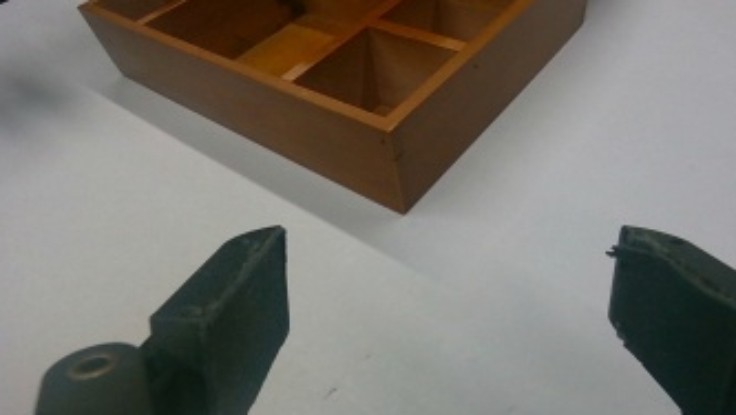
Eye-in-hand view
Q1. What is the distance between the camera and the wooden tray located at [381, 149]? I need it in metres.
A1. 0.199 m.

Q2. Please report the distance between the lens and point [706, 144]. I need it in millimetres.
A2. About 220 mm.

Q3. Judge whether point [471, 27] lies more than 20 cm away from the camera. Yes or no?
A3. yes

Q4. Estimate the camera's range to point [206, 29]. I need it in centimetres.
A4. Around 32.3 cm.

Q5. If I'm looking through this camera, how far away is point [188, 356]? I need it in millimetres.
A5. Around 67 mm.

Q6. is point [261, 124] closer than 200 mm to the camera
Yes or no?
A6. no

